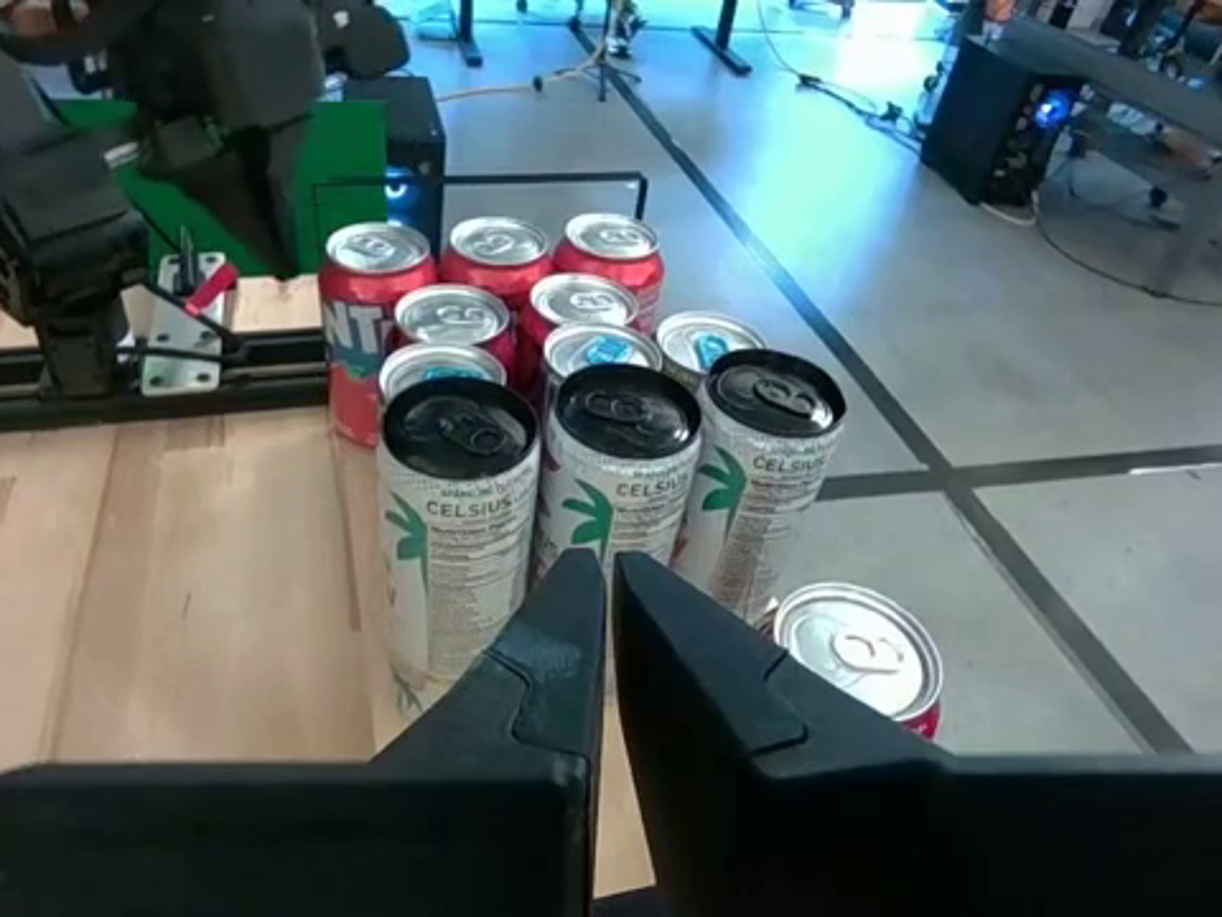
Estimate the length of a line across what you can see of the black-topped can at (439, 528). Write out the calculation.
Real size ≈ 5.1 cm
Edge pixels: (383, 528), (530, 528)
Size in pixels = 530 - 383 = 147 px
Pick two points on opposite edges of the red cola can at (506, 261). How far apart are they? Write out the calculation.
Real size ≈ 5.8 cm
Edge pixels: (449, 236), (542, 277)
Size in pixels = sqrt((542 - 449)^2 + (277 - 236)^2) = 102 px
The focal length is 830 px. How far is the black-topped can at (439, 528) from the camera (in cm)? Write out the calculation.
Depth = focal length * real size / size in pixels = 830 * 5.1 / 147 = 28.8 cm
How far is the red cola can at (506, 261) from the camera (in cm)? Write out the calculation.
Depth = focal length * real size / size in pixels = 830 * 5.8 / 102 = 47.2 cm
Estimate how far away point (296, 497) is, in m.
0.53
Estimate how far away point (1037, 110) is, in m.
2.89
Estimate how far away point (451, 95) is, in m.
3.57
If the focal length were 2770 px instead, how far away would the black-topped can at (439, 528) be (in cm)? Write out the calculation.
Depth = focal length * real size / size in pixels = 2770 * 5.1 / 147 = 96.1 cm
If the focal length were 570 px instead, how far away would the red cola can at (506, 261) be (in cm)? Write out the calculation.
Depth = focal length * real size / size in pixels = 570 * 5.8 / 102 = 32.4 cm
